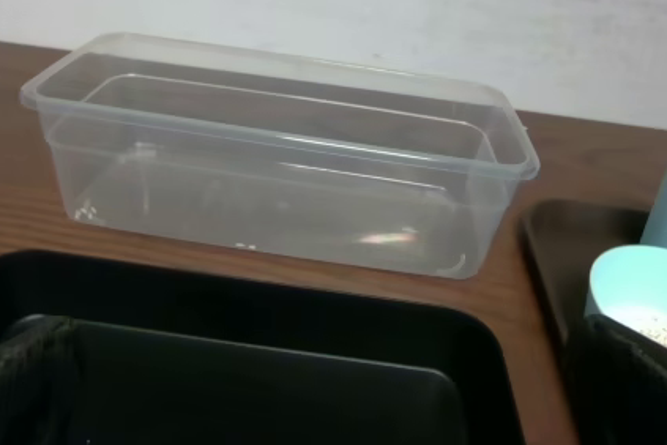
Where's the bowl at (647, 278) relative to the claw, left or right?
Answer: right
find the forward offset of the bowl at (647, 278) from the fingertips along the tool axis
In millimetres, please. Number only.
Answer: 203
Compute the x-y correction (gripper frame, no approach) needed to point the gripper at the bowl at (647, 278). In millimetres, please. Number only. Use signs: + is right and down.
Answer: [214, 149]
